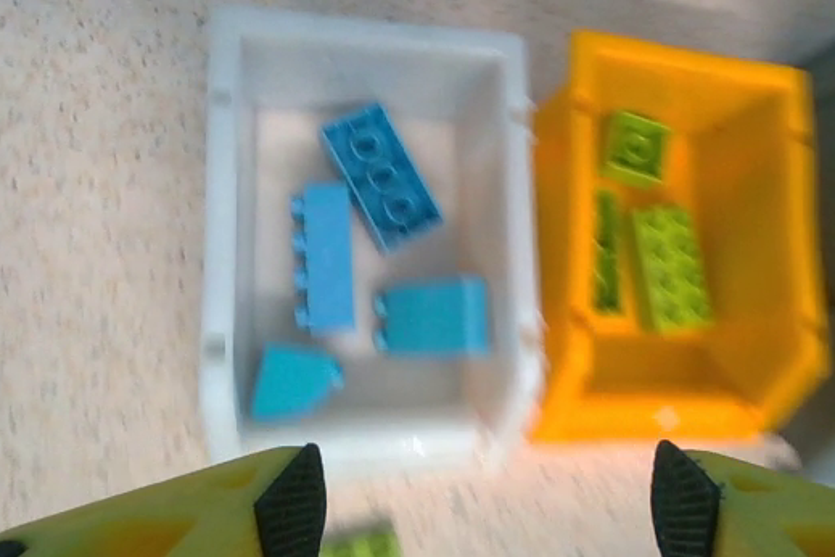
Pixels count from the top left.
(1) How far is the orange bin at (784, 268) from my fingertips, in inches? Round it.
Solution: 10
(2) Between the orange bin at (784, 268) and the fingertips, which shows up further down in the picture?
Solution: The fingertips.
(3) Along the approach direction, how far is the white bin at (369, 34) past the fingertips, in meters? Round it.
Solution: 0.18
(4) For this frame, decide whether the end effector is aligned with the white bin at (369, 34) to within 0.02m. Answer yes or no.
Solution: No.
